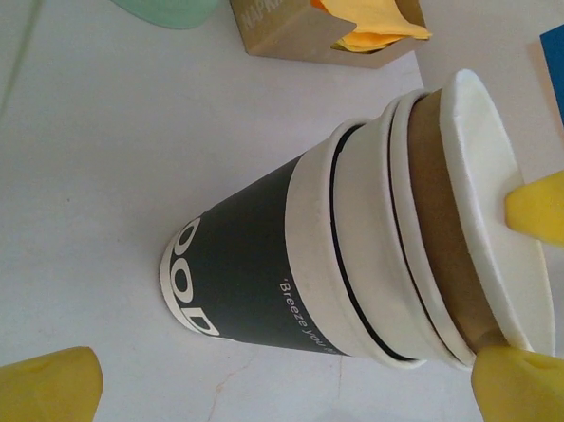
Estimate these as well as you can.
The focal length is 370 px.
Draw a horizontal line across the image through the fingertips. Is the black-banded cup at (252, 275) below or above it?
above

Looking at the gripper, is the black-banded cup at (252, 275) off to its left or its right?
left

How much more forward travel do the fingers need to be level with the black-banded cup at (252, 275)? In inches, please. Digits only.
1.2

